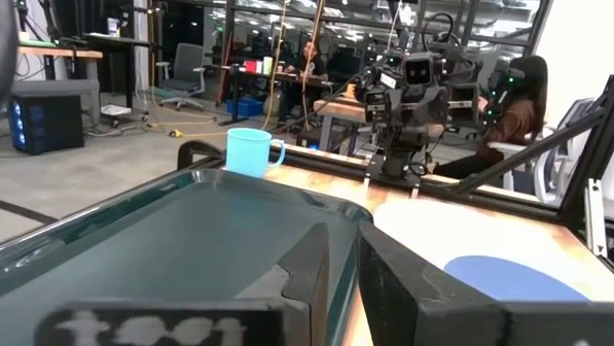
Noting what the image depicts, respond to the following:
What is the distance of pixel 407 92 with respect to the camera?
57.7cm

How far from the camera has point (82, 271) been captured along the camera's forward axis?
351 mm

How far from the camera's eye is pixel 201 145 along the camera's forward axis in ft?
2.384

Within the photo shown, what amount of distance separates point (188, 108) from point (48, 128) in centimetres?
231.4

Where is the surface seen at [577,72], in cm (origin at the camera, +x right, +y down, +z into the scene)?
(259.4, -96.1, 311.2)

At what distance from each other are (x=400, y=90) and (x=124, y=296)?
49.5cm

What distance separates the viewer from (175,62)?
15.681 ft

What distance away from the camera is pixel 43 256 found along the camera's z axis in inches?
14.29

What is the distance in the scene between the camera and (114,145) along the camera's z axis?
10.915 feet

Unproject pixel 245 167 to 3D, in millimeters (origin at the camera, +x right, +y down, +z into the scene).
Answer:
(-121, -11, 660)

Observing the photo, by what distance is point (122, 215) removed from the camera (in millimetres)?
466

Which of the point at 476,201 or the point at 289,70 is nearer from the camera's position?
the point at 476,201

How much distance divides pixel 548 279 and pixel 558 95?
149.66 inches

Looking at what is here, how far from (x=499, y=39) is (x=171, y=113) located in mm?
4288

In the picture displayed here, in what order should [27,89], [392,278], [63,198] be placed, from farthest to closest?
1. [27,89]
2. [63,198]
3. [392,278]

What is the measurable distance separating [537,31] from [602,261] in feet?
13.245

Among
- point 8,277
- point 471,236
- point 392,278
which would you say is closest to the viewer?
point 392,278

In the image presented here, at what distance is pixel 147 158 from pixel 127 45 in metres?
1.764

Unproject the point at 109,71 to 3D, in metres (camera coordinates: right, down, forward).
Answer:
(-2.415, -1.238, 4.126)

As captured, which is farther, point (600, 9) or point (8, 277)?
point (600, 9)

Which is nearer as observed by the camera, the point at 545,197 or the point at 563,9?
the point at 545,197

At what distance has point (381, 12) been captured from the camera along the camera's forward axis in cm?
395.9

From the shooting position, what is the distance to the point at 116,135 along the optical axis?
3.650 m
